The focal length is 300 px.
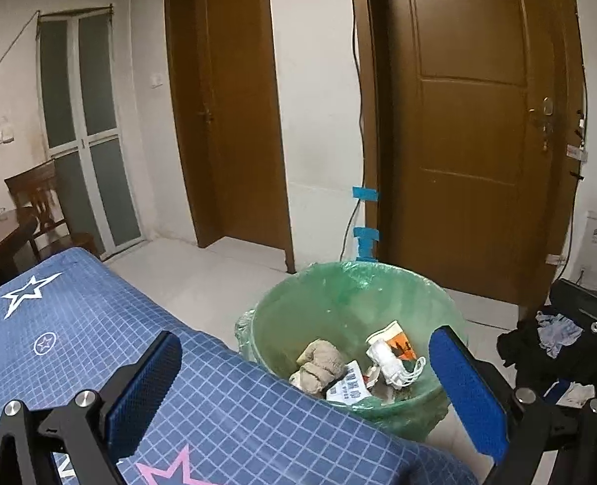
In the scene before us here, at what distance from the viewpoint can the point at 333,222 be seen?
58.69 inches

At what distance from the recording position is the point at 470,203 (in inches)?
49.15

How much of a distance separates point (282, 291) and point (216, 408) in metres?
0.198

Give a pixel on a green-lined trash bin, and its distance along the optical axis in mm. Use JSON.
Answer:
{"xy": [356, 292], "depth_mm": 430}

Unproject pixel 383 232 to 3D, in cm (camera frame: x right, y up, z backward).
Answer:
(41.3, 4.9, -143.4)

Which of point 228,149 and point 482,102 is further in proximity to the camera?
point 228,149

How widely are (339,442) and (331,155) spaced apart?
1299mm

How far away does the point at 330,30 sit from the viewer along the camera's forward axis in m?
1.091

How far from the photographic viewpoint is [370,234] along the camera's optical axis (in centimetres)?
137.4

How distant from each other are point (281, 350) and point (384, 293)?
167mm

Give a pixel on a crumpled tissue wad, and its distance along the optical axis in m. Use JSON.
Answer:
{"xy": [320, 364], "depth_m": 0.321}

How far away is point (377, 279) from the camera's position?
42.0 cm

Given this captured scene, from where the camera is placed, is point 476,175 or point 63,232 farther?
point 63,232

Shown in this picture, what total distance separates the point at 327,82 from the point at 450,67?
562 millimetres

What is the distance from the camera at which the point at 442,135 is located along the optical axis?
1207mm

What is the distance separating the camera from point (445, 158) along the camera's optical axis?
1243 mm

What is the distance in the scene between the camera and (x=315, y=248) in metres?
1.627

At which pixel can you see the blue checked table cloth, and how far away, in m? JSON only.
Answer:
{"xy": [117, 329], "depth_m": 0.300}

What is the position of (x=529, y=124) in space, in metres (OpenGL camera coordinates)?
(0.972, 0.513, -0.935)

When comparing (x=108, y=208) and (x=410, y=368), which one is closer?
(x=410, y=368)
